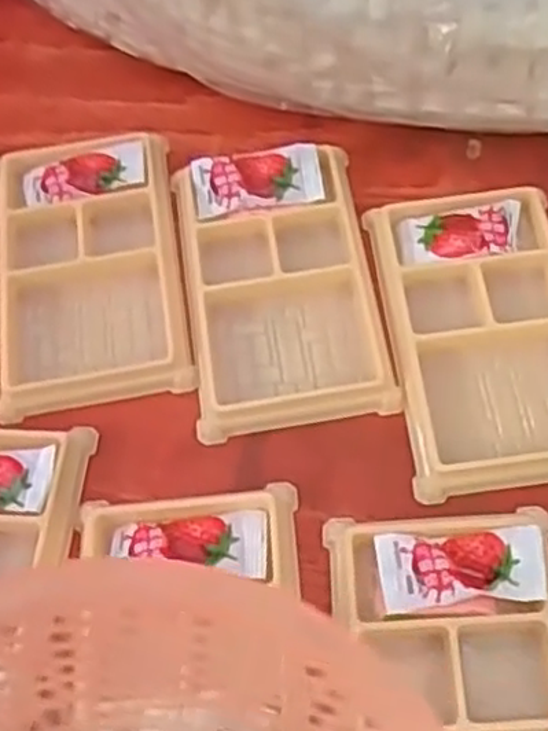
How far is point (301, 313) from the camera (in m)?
0.36
